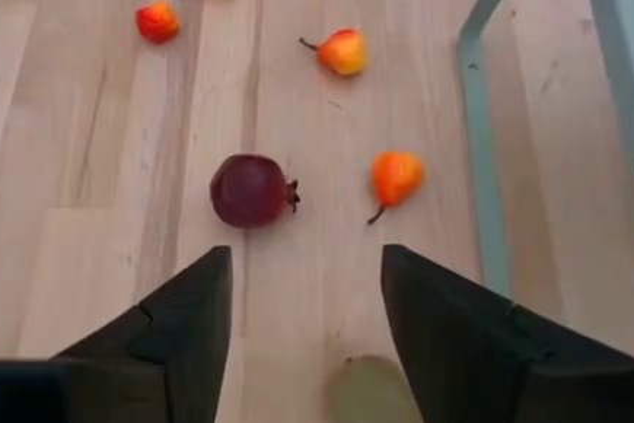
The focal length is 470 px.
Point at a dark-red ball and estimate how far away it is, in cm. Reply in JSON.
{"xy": [254, 191], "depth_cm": 27.3}
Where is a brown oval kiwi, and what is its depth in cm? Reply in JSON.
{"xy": [375, 397], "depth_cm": 22.8}
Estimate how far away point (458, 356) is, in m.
0.073
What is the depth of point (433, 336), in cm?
8.1
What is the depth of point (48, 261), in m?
0.308
